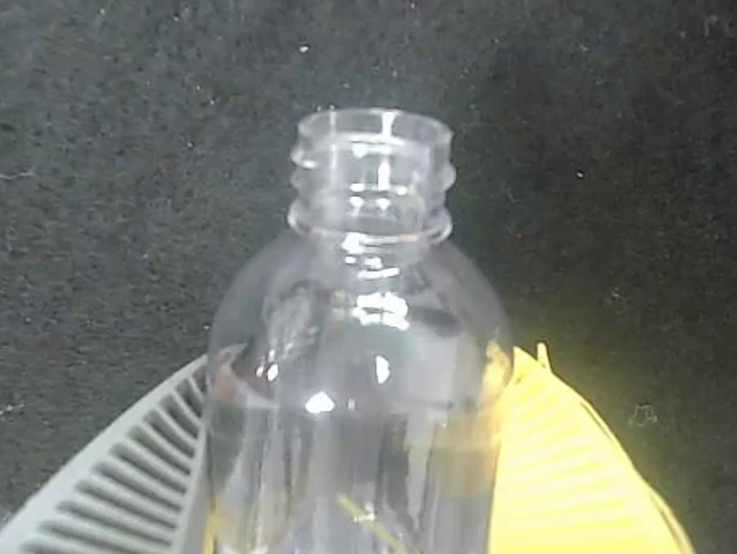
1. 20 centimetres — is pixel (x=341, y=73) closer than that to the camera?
Yep.
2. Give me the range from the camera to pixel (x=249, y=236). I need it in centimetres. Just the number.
16.2
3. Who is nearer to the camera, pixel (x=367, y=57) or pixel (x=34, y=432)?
pixel (x=367, y=57)
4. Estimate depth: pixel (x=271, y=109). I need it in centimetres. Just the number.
15.0
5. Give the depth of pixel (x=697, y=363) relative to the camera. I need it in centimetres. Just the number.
17.3
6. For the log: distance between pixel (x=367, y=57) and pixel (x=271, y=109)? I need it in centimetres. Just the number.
2.2
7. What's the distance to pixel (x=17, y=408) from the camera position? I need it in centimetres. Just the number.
18.3
